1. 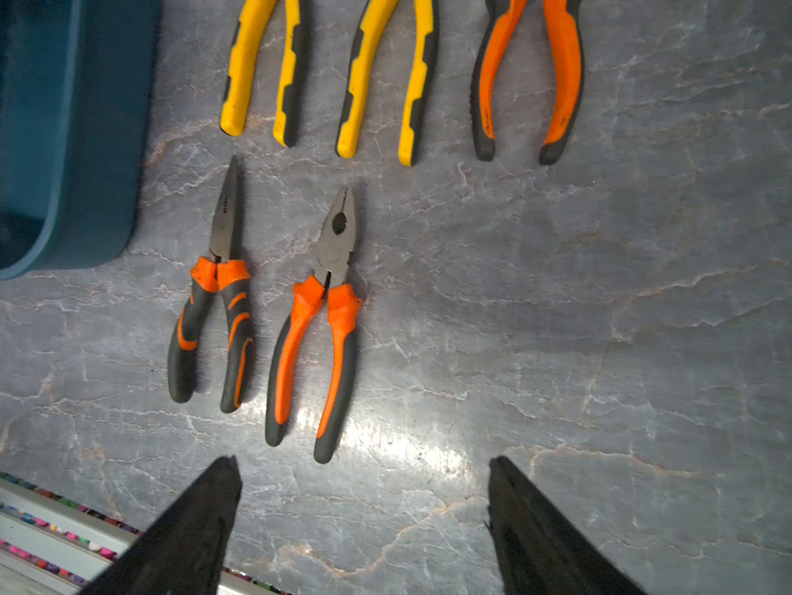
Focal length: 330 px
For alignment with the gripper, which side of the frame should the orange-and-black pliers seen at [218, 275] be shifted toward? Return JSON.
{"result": "right"}
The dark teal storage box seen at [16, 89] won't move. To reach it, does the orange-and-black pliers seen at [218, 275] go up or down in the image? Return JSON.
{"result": "up"}
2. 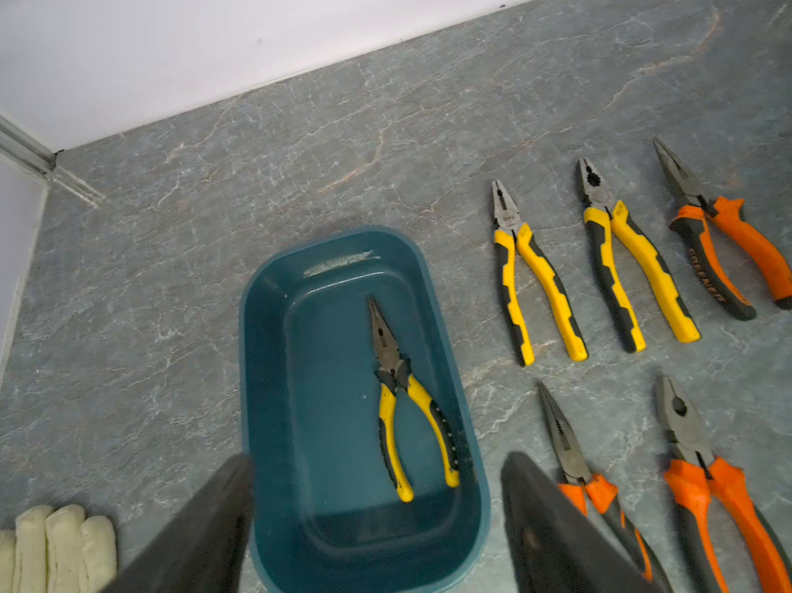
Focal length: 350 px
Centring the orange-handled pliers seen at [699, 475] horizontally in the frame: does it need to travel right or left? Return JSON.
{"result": "left"}
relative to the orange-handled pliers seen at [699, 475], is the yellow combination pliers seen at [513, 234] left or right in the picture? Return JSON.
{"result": "left"}
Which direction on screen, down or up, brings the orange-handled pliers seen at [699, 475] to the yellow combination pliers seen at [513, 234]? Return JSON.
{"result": "up"}
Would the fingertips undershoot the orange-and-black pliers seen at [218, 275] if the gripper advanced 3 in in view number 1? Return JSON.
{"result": true}
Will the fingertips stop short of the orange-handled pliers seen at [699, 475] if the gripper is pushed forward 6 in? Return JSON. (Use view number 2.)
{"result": false}
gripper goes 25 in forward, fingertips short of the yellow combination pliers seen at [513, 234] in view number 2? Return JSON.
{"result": false}
